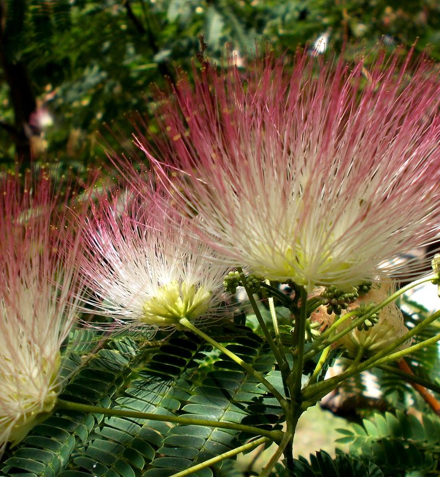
The white flower puff located at (147, 264) — how wide is it in reality? Report lengths in millimetres. Answer in a sentence. -> The white flower puff located at (147, 264) is roughly 38 millimetres across.
Estimate depth: the white flower puff located at (147, 264). Report lengths in millimetres. Answer in a sentence. -> The white flower puff located at (147, 264) appears at a camera distance of 190 millimetres.
real length of the bud cluster located at (343, 296)? Report lengths in millimetres. Answer in a sentence. -> At its longest, the bud cluster located at (343, 296) measures roughly 11 millimetres.
Distance between the green stem located at (169, 418) and the bud cluster located at (343, 296) please
Report lengths in millimetres. Answer in a sentence. -> In the real scene, the green stem located at (169, 418) and the bud cluster located at (343, 296) are separated by 43 millimetres, point to point.
